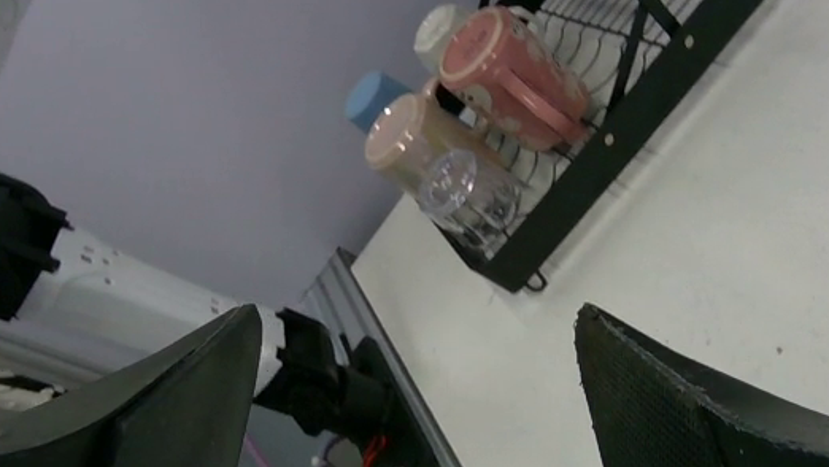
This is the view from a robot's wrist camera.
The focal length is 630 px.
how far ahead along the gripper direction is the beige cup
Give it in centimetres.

34.1

